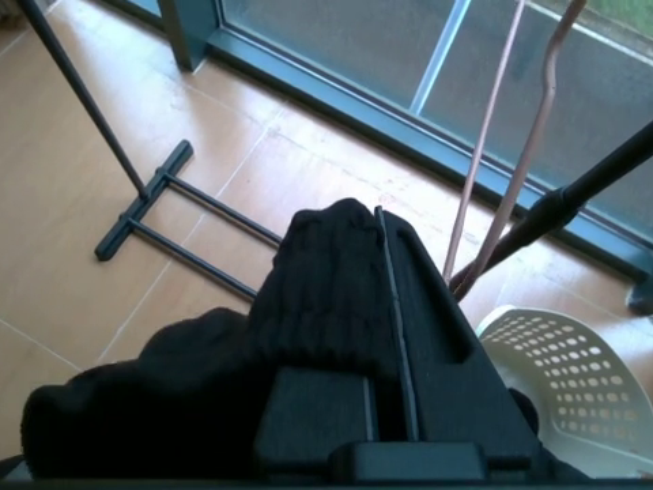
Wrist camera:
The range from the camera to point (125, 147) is 123.5 cm.
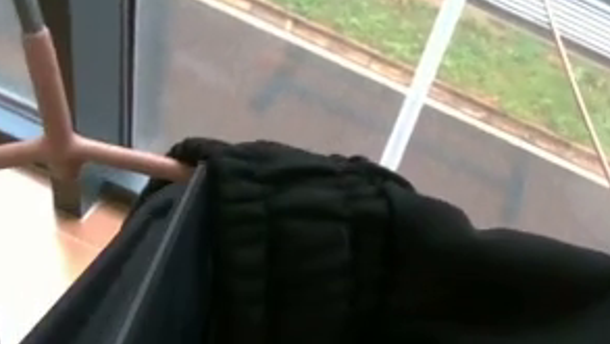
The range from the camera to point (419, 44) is 108.0 cm.
